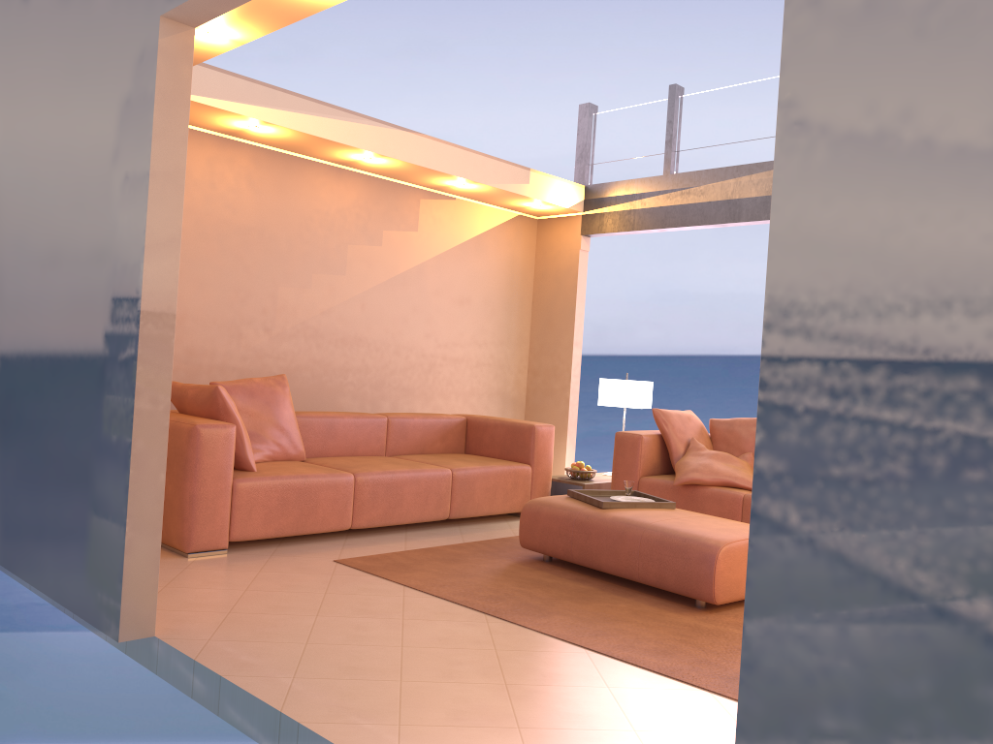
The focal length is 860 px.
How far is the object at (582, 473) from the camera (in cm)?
628.1
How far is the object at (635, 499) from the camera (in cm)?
463.2
